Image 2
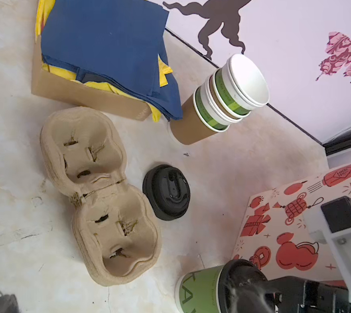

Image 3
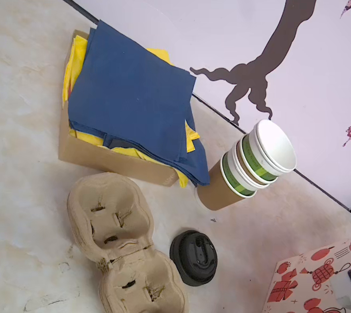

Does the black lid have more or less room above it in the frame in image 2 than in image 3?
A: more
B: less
B
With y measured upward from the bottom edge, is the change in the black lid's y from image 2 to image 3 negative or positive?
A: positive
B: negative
B
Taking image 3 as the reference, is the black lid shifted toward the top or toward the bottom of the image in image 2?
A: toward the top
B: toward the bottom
A
